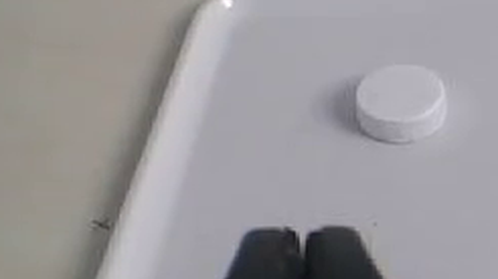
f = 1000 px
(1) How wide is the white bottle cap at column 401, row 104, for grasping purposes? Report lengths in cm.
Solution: 3.9
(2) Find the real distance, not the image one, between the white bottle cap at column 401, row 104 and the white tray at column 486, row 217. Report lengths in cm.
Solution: 6.5
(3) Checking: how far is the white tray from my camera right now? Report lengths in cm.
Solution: 39.1
